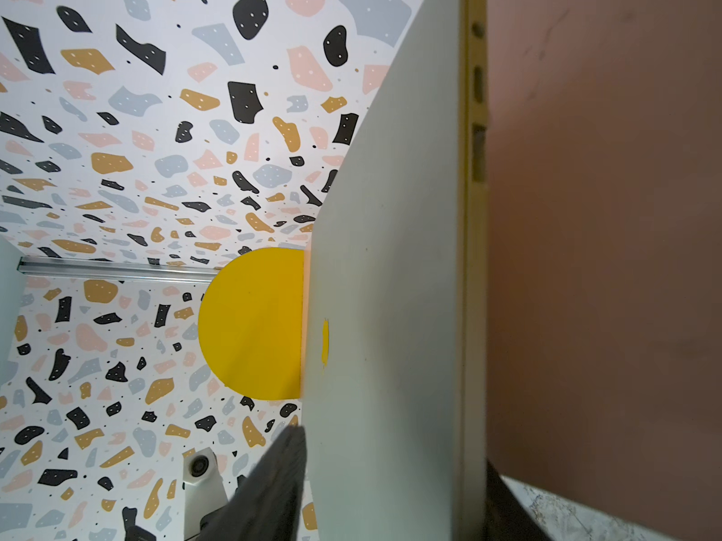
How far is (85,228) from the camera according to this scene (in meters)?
0.60

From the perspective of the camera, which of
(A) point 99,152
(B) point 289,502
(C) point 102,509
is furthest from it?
(C) point 102,509

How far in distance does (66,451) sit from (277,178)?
0.69 meters

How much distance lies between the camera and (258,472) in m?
0.07

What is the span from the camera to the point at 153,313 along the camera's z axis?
75.4 centimetres

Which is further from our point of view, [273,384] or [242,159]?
[242,159]

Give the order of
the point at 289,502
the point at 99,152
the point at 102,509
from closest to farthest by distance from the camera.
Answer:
the point at 289,502 < the point at 99,152 < the point at 102,509

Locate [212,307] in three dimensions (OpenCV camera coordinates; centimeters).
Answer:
(-19.5, 4.5, 40.9)

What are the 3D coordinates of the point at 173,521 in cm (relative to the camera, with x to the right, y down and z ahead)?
(-39.8, 50.0, 66.8)

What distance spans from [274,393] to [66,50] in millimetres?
408

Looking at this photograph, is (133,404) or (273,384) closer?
(273,384)

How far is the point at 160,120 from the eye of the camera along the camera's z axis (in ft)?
1.27

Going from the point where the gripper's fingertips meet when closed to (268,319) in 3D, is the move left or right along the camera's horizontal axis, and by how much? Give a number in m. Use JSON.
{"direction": "left", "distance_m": 0.133}

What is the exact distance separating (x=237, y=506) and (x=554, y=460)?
7.6 centimetres

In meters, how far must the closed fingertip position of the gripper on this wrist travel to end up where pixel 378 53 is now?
0.34

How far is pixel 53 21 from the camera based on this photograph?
28.9cm

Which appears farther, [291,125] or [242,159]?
[242,159]

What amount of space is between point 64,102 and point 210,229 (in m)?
0.28

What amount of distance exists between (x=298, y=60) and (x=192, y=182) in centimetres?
27.8

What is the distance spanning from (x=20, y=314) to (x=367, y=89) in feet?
2.78

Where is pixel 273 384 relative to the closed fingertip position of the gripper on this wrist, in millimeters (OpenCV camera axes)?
(-120, 91, 315)

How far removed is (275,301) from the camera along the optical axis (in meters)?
0.44

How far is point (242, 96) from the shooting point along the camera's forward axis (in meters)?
0.36

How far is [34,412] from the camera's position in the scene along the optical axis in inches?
25.52

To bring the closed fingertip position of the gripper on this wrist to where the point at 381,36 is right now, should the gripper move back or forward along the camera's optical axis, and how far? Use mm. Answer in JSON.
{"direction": "forward", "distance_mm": 201}

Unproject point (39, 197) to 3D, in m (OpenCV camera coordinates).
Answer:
(-0.518, -0.110, 0.511)

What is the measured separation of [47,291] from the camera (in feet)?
2.29
